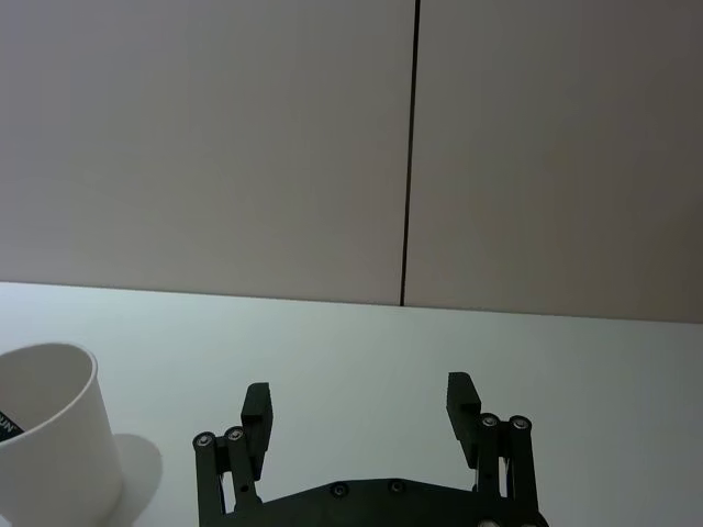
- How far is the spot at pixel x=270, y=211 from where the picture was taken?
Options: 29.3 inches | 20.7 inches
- 20.7 inches
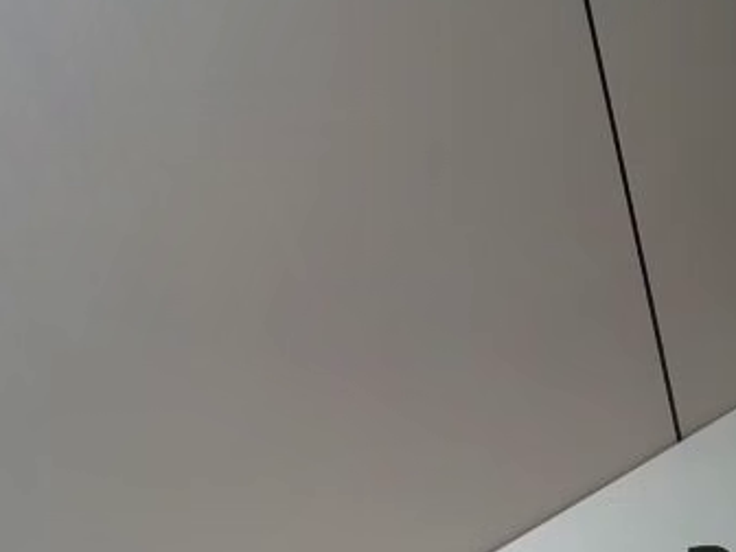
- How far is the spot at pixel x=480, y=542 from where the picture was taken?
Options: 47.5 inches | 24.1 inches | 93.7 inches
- 24.1 inches
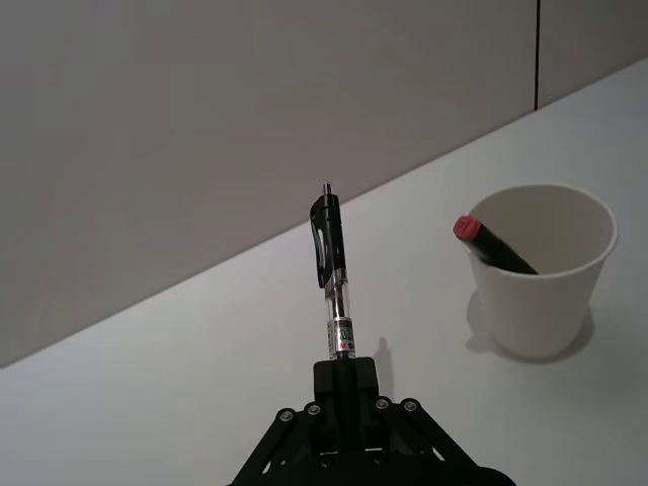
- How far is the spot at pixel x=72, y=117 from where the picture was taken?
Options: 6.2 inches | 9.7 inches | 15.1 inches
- 15.1 inches
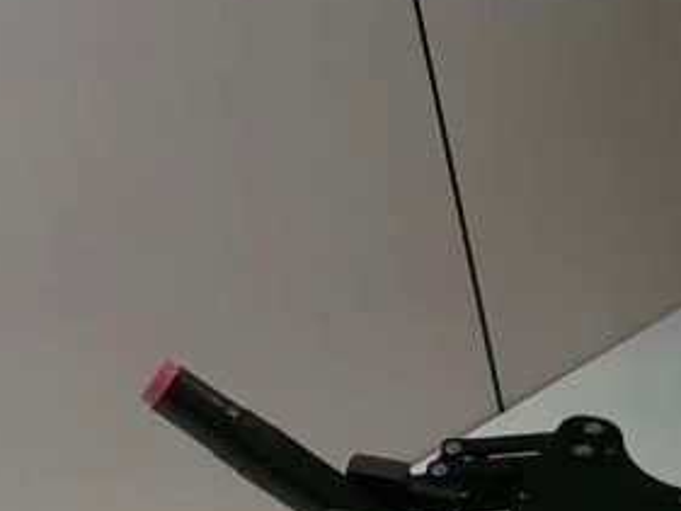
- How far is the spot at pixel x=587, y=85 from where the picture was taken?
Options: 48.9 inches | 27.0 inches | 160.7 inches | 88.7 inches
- 27.0 inches
